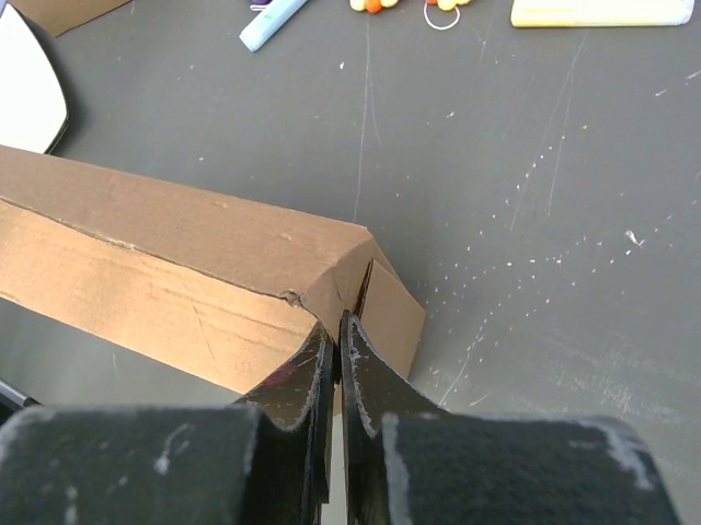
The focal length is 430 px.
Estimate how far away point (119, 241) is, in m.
0.168
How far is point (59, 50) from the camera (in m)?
0.512
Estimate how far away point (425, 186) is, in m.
0.342
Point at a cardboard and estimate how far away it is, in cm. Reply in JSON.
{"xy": [234, 270], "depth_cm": 14.8}
